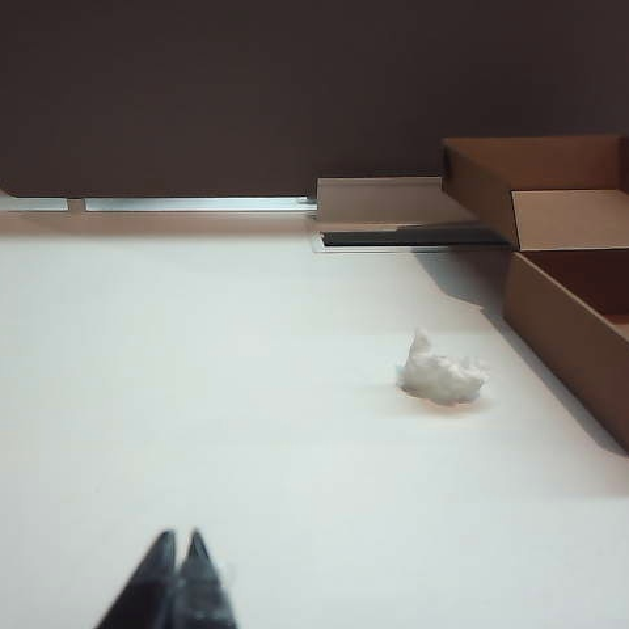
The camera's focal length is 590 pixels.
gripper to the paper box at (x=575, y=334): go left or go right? Right.
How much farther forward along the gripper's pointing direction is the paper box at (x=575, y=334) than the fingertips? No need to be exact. About 0.29 m.
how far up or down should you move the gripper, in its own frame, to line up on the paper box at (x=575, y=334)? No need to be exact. Down: 0.13 m.
